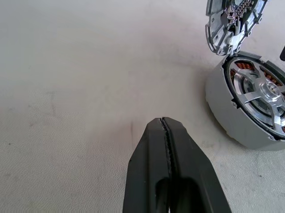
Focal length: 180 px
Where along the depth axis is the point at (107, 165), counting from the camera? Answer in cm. The camera is 10.5 cm from the point at (107, 165).
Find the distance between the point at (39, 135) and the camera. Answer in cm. Its depth is about 10.7 cm.
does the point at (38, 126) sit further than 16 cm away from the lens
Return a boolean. false
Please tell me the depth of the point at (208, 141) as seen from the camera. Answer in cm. Around 13.3 cm.
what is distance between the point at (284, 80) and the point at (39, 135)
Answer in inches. The distance is about 8.3 in.
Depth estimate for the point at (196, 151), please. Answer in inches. Roughly 2.6 in.
